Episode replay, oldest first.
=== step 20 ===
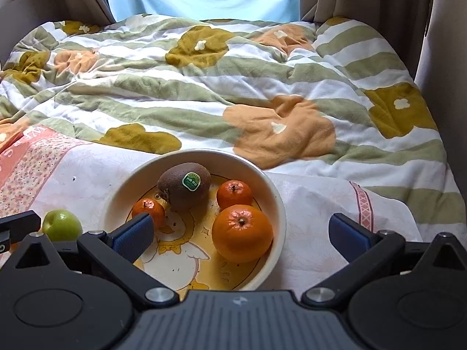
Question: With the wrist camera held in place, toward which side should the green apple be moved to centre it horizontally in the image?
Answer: Right.

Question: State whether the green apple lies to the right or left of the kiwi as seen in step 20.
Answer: Left.

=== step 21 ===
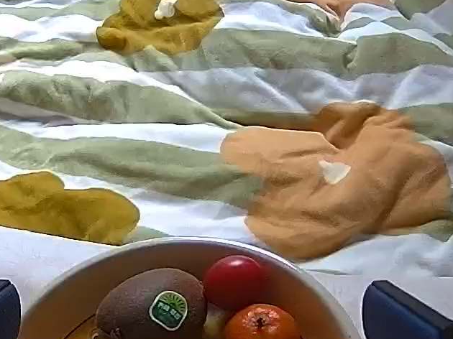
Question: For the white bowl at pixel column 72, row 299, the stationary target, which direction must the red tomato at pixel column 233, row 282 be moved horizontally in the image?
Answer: Left.

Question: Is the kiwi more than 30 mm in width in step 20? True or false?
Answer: True.

